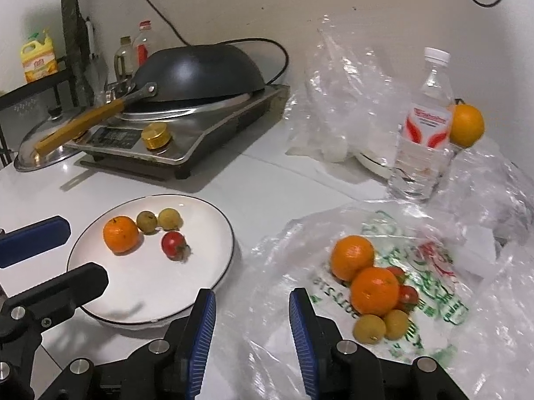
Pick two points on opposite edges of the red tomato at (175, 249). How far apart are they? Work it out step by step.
Actual size ≈ 3.1 cm
Opposite edges: (168, 232), (180, 260)
Size in pixels = √((180 − 168)² + (260 − 232)²) = 30 px
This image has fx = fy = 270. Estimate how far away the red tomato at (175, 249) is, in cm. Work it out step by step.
Distance = focal length × actual size ÷ size in pixels = 270 × 3.1 ÷ 30 = 27.9 cm
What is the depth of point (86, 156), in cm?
50.2
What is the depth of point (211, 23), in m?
0.594
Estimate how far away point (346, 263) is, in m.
0.233
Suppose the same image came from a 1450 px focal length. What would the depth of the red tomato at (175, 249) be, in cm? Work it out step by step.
Distance = focal length × actual size ÷ size in pixels = 1450 × 3.1 ÷ 30 = 149.8 cm
